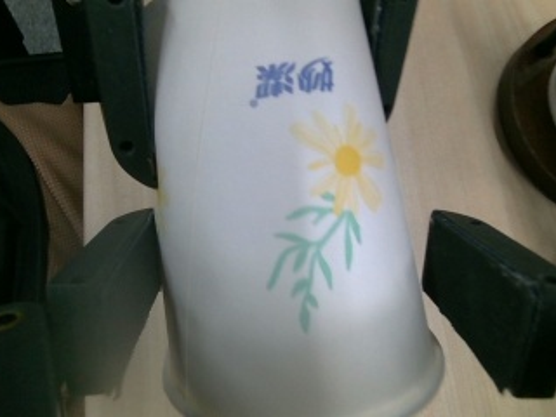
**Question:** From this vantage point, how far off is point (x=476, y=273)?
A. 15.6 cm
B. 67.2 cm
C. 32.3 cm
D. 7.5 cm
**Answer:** D. 7.5 cm

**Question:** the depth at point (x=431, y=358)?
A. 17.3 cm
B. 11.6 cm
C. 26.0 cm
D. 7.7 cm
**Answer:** D. 7.7 cm

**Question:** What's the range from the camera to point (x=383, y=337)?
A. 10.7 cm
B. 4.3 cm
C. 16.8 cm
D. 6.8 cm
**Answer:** D. 6.8 cm

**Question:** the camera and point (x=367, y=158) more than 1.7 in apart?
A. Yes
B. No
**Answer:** A. Yes

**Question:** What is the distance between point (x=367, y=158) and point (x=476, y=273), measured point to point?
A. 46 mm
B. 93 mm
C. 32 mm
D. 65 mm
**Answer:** C. 32 mm

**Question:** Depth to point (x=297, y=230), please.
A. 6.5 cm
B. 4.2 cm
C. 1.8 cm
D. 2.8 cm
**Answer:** A. 6.5 cm

